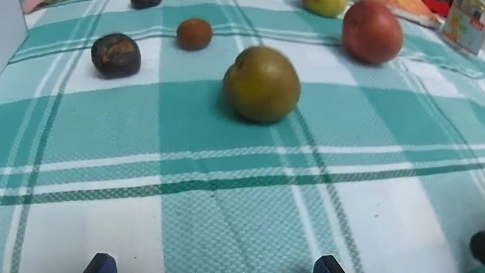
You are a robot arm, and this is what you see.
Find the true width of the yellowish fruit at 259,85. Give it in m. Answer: approx. 0.046 meters
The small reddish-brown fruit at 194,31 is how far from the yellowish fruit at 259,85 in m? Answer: approx. 0.109 meters
